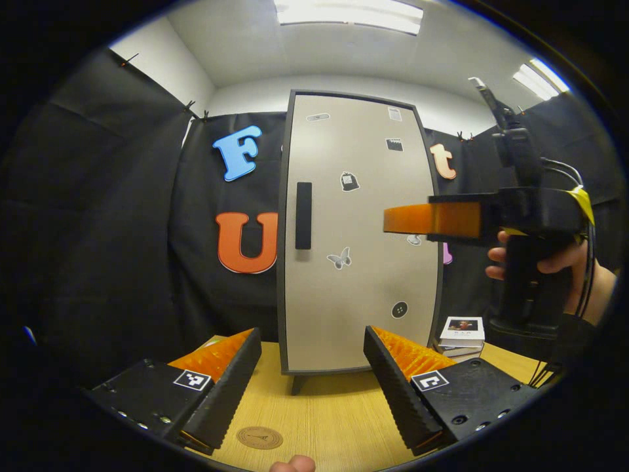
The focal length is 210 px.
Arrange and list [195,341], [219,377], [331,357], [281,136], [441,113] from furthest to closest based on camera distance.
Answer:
[441,113] → [281,136] → [195,341] → [331,357] → [219,377]

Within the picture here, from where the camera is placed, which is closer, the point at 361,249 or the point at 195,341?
the point at 361,249

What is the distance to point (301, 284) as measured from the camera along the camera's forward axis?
0.394 meters

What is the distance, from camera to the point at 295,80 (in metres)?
1.397

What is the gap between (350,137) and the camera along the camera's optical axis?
0.441 meters

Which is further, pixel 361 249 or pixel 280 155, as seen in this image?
pixel 280 155

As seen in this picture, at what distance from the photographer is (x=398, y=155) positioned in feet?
1.461

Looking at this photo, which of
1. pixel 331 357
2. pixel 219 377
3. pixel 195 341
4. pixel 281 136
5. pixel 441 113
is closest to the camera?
pixel 219 377

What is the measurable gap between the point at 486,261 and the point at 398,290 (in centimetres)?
86.1

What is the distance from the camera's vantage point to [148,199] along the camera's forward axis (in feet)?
2.195

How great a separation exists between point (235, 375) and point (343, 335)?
0.357 meters

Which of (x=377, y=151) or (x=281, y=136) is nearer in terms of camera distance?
(x=377, y=151)

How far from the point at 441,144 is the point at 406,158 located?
80.9 cm

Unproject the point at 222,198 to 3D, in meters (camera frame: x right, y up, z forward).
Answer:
(-0.418, 0.194, 0.873)

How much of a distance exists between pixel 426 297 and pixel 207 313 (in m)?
0.881

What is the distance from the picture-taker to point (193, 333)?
0.780 metres

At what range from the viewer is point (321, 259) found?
0.402 meters

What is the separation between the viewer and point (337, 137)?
43.8 cm

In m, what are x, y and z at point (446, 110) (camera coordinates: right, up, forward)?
(1.142, 1.247, 1.238)

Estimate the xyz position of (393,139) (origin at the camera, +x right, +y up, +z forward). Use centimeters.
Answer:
(19.7, 27.5, 45.1)

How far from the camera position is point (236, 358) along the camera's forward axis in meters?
0.096

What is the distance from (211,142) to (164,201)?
435mm

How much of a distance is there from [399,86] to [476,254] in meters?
1.714
